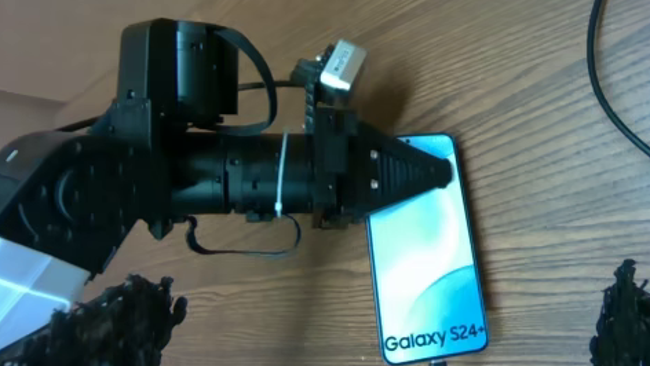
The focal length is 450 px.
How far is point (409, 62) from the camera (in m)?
0.408
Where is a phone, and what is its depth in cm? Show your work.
Position in the image: (422, 246)
Edge pixels: (369, 255), (472, 240)
Size in the image = sqrt((472 - 369)**2 + (255 - 240)**2) = 104 px
Actual size ~ 7.3 cm
Depth = focal length * actual size / size in the image = 450 * 7.3 / 104 = 31.6 cm
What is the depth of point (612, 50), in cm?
31.1
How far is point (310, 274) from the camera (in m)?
0.443
